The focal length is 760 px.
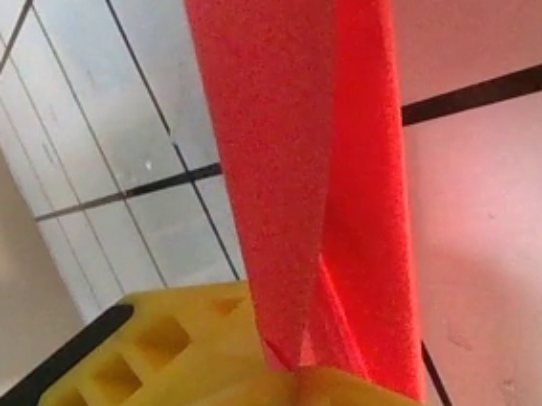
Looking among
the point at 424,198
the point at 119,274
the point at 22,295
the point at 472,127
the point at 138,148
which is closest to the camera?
the point at 472,127

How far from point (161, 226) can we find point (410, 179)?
0.186 metres

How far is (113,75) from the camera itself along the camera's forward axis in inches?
11.38

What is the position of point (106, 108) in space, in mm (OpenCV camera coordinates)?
(-69, -40, 315)

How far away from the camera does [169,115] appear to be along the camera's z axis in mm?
257

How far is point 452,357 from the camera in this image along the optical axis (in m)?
0.173

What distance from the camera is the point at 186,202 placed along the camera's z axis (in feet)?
0.927

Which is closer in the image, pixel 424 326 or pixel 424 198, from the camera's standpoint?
pixel 424 198

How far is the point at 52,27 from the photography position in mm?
333

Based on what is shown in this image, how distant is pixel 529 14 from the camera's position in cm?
10.9

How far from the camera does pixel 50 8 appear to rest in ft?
1.056

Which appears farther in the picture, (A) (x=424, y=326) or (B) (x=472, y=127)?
(A) (x=424, y=326)

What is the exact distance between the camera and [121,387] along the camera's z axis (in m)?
0.160

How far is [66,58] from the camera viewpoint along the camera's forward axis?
33.7 centimetres

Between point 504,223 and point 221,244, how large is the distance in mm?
149

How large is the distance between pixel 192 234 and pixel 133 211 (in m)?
0.067

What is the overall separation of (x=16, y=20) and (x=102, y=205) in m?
0.107

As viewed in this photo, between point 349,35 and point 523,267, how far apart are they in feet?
0.173

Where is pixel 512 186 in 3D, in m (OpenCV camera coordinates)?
(0.042, -0.003, 0.130)

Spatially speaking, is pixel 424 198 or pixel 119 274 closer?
pixel 424 198

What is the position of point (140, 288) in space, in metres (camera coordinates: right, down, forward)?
(-0.070, 0.045, 0.414)

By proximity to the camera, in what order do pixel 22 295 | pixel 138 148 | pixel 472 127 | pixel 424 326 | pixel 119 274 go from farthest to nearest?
1. pixel 22 295
2. pixel 119 274
3. pixel 138 148
4. pixel 424 326
5. pixel 472 127

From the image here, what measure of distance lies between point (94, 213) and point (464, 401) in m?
0.292
